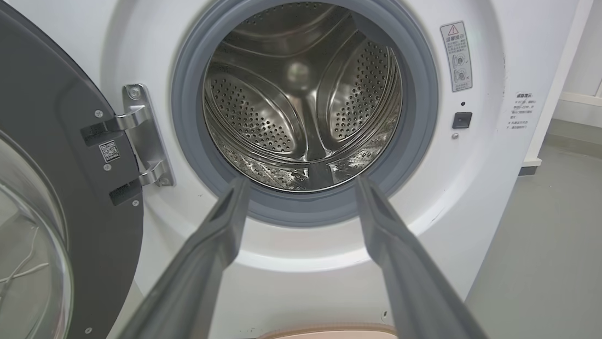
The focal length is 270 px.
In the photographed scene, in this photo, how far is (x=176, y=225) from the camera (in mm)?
411

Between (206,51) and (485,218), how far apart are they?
1.518 ft

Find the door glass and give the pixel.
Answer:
[3,285]

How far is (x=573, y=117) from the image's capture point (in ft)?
4.418

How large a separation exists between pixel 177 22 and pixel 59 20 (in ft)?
0.381

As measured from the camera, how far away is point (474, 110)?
34.3 centimetres

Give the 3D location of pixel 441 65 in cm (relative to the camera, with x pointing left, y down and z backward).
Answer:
(-16.9, -12.6, -31.6)

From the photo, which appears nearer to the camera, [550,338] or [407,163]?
[407,163]

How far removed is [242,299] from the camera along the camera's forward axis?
1.604ft

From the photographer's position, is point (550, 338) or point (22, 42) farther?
point (550, 338)

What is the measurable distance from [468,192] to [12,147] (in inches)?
20.45

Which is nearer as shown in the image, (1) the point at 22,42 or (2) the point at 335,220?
(1) the point at 22,42

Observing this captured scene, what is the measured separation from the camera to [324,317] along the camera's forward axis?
0.527m

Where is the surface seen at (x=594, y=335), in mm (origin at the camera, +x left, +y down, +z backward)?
(-638, 364, -526)

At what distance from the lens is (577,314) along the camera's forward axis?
572 millimetres

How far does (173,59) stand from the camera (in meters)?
0.310

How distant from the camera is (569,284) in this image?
641 mm

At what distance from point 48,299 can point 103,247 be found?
0.065 m
